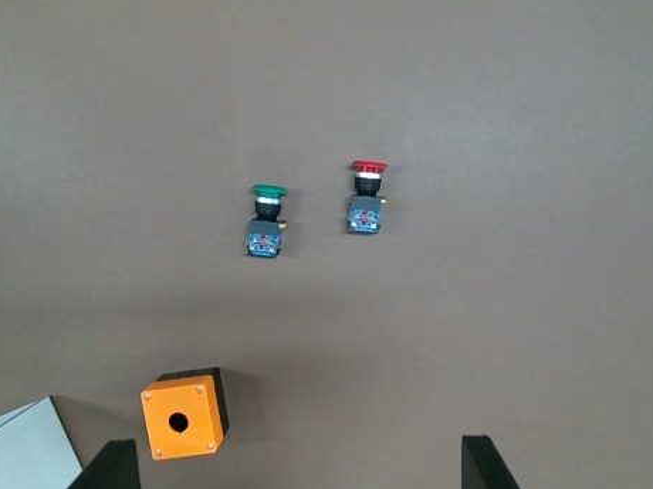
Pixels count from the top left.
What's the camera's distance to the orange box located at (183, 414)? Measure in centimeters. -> Close to 59.4 cm.
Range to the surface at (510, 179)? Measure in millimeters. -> It's 615 mm away.
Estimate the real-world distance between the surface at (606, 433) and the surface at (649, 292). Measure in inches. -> roughly 6.8 in
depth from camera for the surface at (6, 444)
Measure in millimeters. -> I'd estimate 562 mm.
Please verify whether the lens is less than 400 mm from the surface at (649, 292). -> nope
